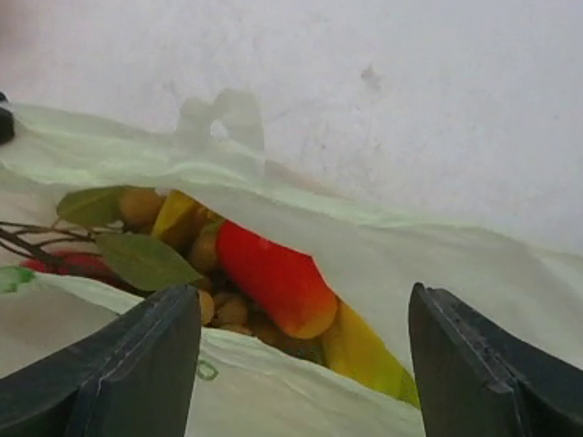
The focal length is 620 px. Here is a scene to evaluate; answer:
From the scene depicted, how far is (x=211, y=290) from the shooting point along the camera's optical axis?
1.172 feet

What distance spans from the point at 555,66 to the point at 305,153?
205 mm

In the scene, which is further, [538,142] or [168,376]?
[538,142]

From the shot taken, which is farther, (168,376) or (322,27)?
(322,27)

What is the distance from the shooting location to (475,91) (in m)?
0.46

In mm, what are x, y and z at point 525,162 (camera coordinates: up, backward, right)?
(40, -444, 170)

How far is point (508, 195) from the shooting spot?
17.20 inches

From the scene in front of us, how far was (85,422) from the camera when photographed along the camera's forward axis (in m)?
0.08

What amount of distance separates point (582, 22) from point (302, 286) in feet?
1.07

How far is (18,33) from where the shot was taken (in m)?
0.47

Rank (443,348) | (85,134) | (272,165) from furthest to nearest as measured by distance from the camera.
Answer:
(272,165) > (85,134) > (443,348)

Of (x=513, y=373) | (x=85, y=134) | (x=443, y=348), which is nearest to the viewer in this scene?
(x=513, y=373)

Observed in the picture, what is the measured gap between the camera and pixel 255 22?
0.47 m

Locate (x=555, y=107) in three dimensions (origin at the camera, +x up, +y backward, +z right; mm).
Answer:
(83, -456, 198)

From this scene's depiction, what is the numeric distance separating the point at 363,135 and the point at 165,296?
0.34 metres

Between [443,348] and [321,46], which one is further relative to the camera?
[321,46]

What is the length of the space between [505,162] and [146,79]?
0.27 meters

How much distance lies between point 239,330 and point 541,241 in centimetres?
22.2

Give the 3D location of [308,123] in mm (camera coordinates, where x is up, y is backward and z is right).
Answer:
(69, -451, 13)

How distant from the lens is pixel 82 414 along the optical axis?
0.08 m

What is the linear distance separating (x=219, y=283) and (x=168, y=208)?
0.05 metres

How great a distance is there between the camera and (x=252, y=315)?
1.177 ft

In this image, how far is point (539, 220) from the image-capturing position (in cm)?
43.2
